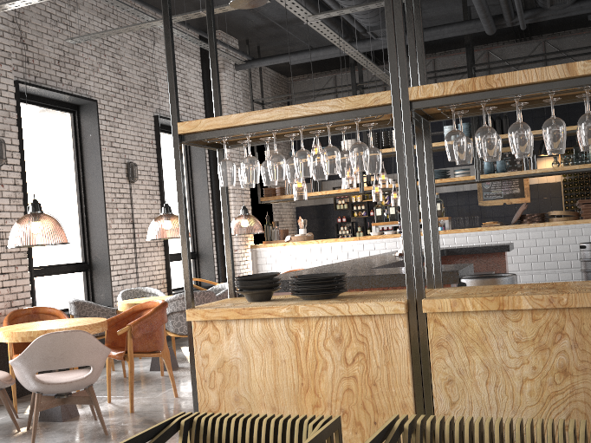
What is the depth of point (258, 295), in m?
4.212
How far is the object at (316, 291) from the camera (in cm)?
408.5
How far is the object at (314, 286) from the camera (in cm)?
408.7
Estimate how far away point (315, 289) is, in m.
4.064
